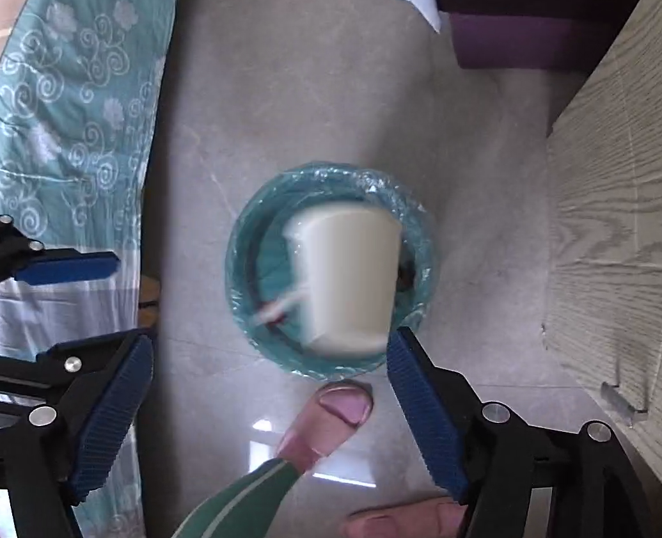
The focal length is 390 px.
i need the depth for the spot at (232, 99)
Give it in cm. About 72.4 cm.
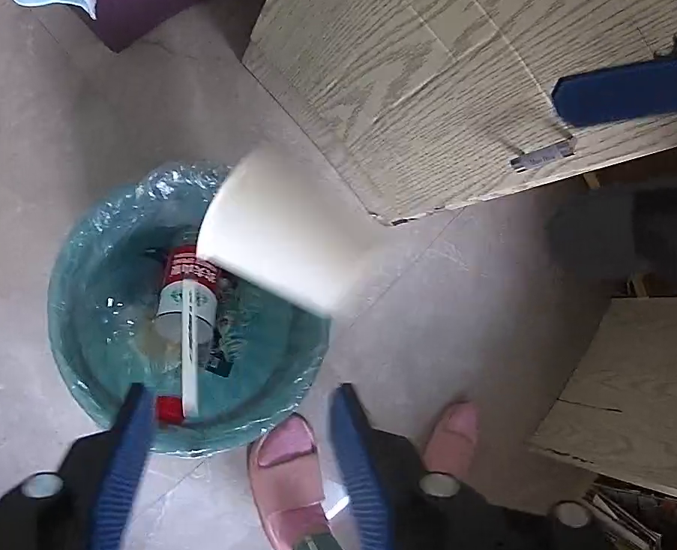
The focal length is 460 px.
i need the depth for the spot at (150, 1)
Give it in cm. About 49.4 cm.
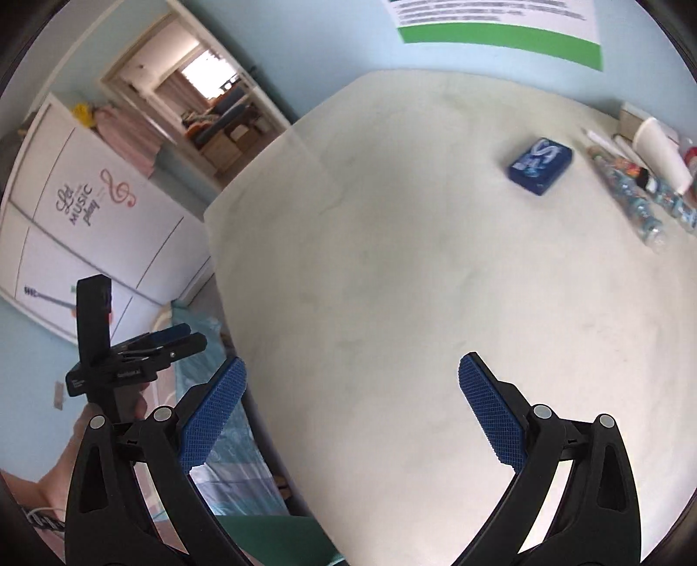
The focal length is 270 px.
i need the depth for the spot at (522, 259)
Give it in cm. About 21.8 cm.
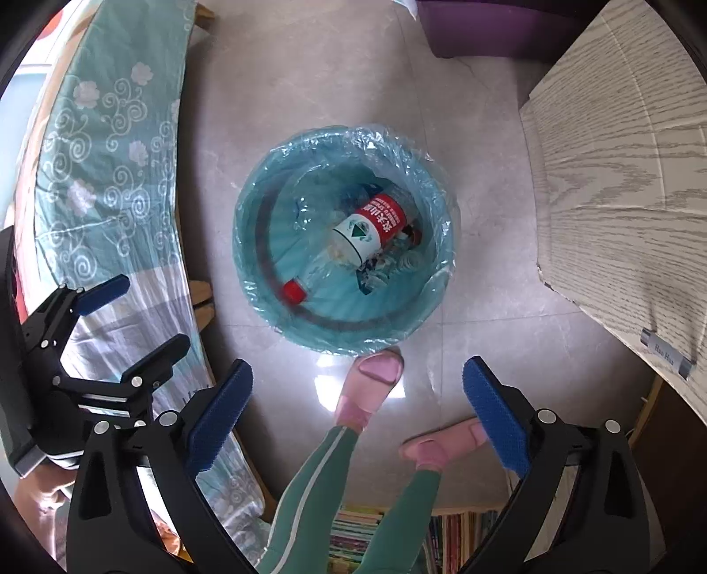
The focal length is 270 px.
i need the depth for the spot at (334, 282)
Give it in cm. About 40.9 cm.
